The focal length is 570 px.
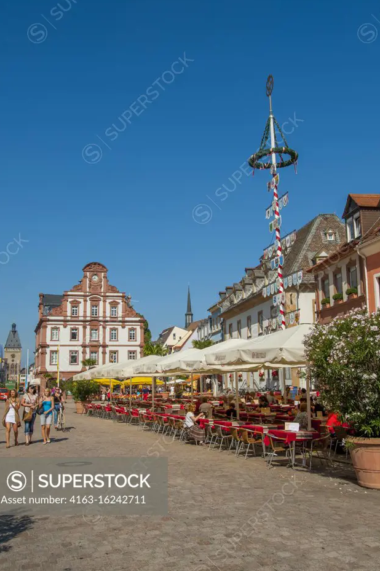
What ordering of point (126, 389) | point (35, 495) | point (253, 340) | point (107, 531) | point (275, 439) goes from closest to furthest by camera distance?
point (107, 531) → point (35, 495) → point (275, 439) → point (253, 340) → point (126, 389)

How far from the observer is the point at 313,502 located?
8646 millimetres

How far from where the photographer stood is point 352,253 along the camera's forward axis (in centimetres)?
3017

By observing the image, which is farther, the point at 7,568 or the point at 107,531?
the point at 107,531

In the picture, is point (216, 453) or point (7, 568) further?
point (216, 453)

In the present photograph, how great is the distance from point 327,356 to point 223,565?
218 inches

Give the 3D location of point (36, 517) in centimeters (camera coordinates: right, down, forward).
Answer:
(-216, 327, 801)

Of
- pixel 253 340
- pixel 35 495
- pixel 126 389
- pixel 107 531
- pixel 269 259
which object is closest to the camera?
pixel 107 531

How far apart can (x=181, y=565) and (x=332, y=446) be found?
31.9 ft

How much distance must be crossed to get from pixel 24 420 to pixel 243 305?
127ft

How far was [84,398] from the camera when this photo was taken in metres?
43.4

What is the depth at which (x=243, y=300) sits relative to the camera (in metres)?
54.1

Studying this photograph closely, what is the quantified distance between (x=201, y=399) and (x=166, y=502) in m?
23.5

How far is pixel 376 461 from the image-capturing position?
31.0ft

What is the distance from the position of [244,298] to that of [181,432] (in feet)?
124

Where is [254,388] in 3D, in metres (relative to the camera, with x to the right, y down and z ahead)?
(5.59, 8.98, 49.17)

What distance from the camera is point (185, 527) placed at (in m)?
7.23

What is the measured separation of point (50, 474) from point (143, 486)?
2.02 m

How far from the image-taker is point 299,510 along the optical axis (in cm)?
809

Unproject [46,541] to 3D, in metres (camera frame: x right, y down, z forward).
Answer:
(-1.70, 3.02, 6.71)

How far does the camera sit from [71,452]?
1509 cm

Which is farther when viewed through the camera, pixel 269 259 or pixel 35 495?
pixel 269 259

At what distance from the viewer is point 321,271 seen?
115ft
